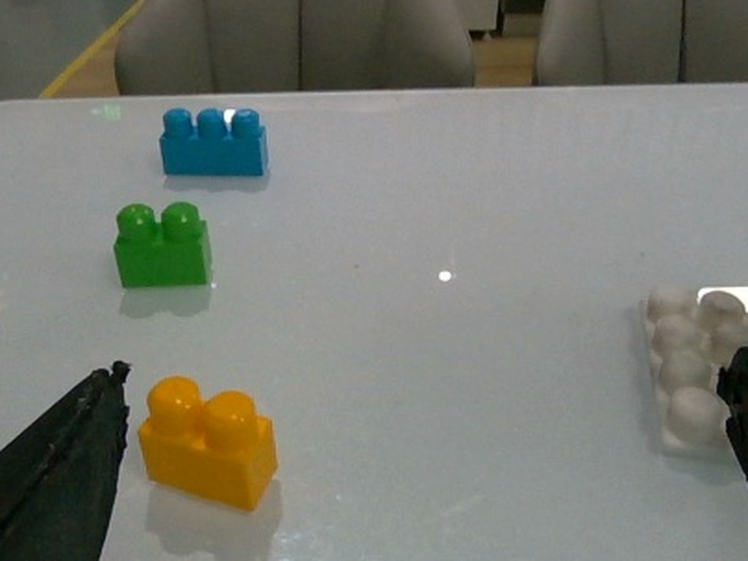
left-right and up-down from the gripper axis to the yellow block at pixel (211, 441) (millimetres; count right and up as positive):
[-72, -217]
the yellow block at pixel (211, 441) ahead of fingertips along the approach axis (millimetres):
181
